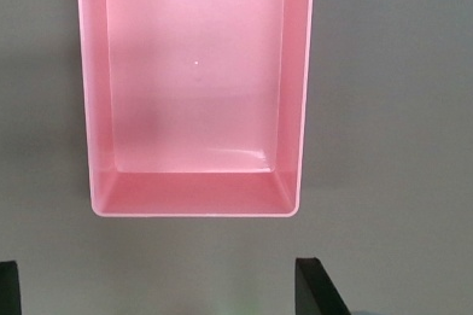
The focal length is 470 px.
fingertip distance (the pink bin at (194, 13)):
17.6 inches
